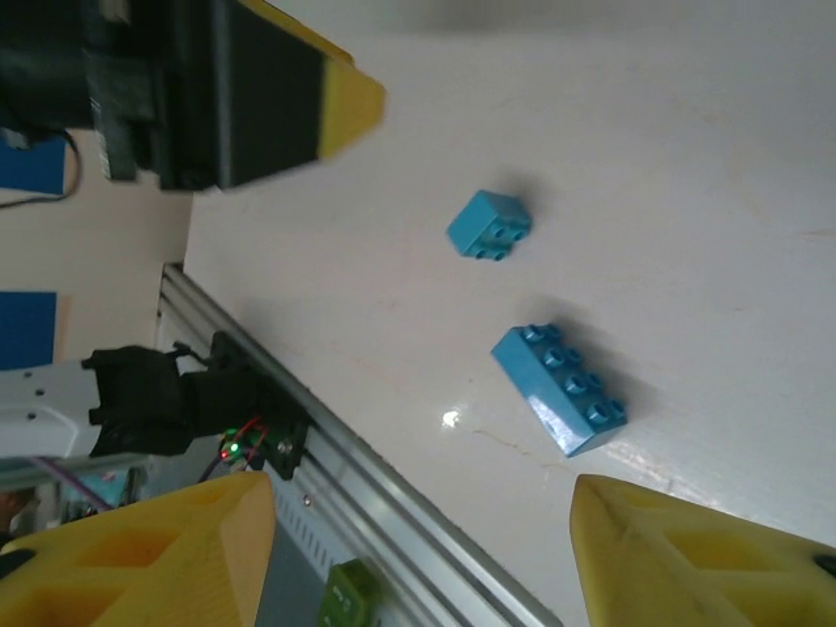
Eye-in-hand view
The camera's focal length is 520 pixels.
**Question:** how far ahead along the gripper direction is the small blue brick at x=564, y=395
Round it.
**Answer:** About 12 centimetres.

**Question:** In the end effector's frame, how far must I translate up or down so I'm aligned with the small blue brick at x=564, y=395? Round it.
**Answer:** Down: 6 centimetres.

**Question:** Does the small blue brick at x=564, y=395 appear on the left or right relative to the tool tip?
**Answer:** Right.

